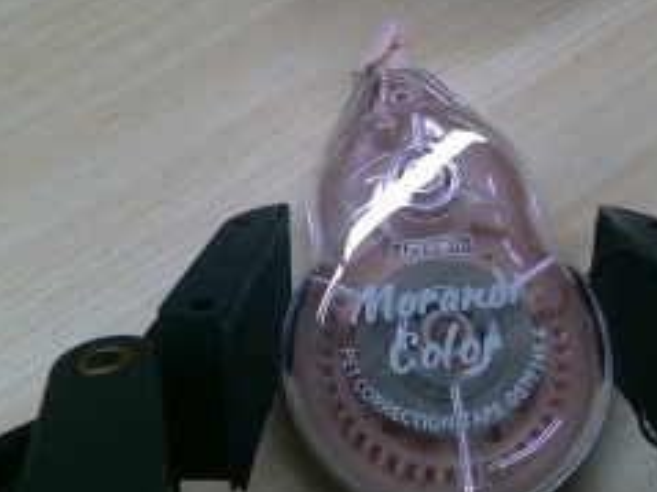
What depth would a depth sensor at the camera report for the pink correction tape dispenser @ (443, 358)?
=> 7.8 cm
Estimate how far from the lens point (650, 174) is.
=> 11.7 cm
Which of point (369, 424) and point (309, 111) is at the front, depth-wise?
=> Point (369, 424)
